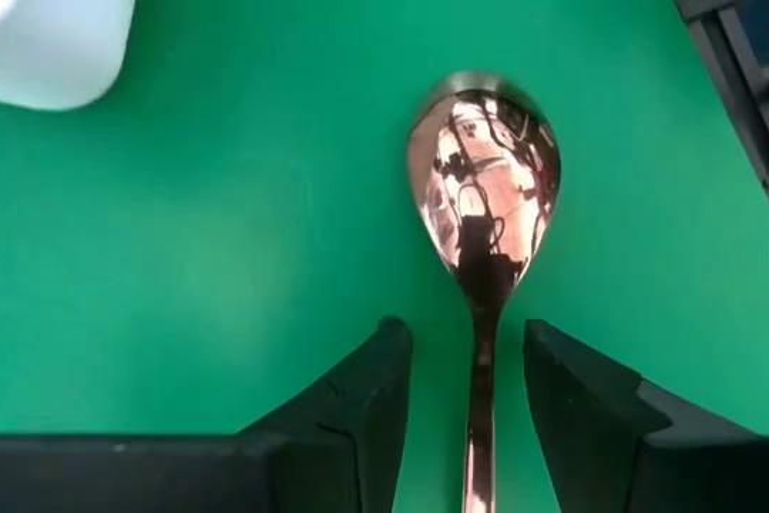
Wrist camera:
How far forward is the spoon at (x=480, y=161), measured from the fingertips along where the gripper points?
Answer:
About 8 mm.
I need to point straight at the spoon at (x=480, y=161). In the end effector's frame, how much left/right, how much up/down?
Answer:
Right by 1 mm, up by 41 mm.
